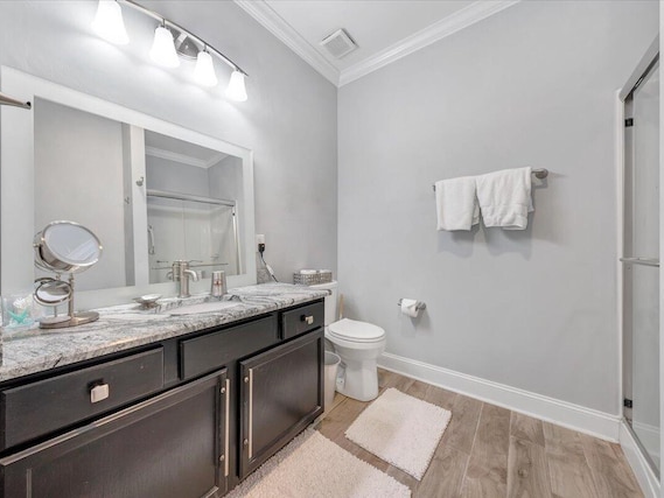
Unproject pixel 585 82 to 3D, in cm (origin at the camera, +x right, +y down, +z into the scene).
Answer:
(143, -95, 159)

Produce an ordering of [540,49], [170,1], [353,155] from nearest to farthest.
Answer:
1. [170,1]
2. [540,49]
3. [353,155]

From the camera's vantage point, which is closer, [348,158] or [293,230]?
[293,230]

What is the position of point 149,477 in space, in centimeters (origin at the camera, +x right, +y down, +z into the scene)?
(-58, 73, 83)

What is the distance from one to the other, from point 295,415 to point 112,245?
121cm

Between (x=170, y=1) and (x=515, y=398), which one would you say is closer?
(x=170, y=1)

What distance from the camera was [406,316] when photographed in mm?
2233

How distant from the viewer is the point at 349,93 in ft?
8.32

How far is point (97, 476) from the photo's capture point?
0.72 m

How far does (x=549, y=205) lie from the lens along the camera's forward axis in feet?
5.57

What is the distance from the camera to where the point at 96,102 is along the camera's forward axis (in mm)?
1143

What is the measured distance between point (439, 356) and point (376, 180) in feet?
4.97

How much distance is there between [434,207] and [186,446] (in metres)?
2.01

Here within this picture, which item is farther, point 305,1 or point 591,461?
point 305,1

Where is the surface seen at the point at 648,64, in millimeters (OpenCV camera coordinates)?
(1352, -791, 1208)

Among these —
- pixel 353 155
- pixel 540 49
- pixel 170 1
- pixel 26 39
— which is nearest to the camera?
pixel 26 39

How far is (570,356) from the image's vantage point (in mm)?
1646

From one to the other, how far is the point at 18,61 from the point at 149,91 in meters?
0.45

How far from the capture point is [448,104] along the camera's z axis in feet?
6.66

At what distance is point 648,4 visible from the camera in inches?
55.8

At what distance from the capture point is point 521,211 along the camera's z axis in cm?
166

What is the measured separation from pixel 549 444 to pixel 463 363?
579mm

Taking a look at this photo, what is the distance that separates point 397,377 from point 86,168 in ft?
7.76
